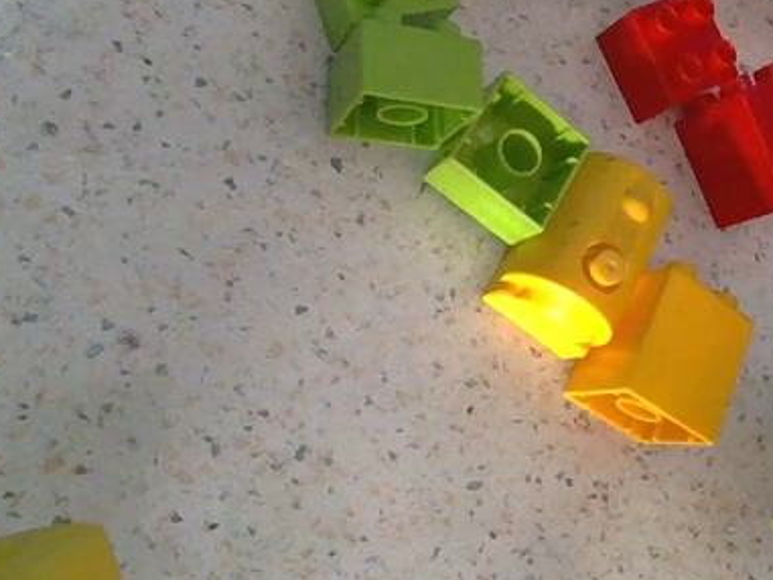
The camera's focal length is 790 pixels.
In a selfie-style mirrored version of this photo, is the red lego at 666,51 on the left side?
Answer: yes
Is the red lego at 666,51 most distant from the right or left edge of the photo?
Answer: left
